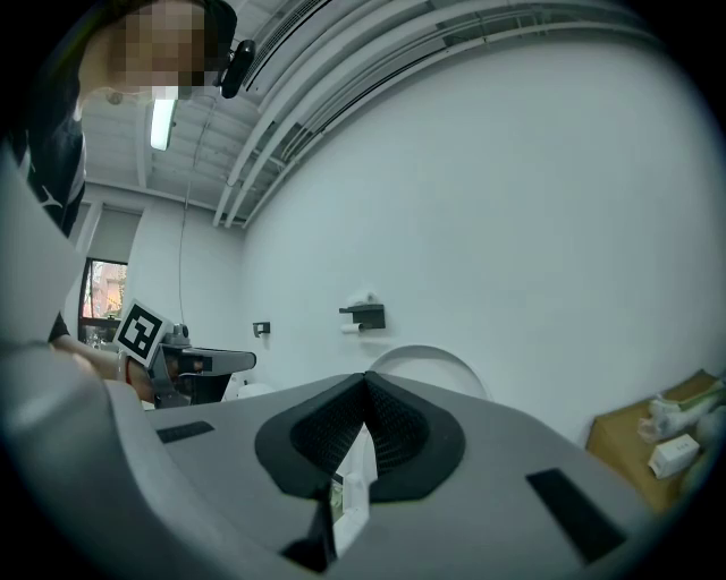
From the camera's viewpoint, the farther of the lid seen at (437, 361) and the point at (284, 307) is the point at (284, 307).
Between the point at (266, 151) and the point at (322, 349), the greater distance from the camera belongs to the point at (266, 151).
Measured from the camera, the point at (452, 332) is 51.1 cm away.
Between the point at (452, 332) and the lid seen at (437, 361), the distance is 18.9 cm.
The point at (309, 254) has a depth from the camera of 105.6 cm.
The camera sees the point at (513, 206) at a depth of 41.2 cm.
